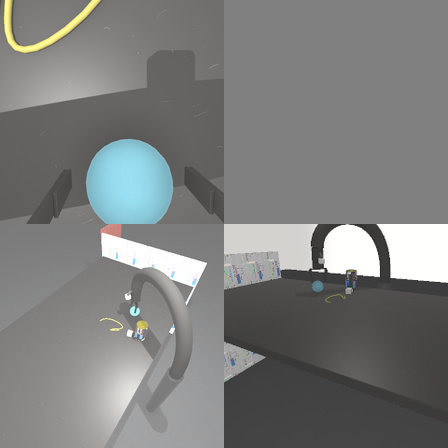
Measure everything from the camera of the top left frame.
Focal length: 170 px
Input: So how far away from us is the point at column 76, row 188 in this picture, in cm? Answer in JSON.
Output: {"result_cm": 17.1}
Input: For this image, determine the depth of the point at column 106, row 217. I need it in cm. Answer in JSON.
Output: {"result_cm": 11.1}
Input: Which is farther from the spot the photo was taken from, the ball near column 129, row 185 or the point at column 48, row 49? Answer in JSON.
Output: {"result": "point at column 48, row 49"}
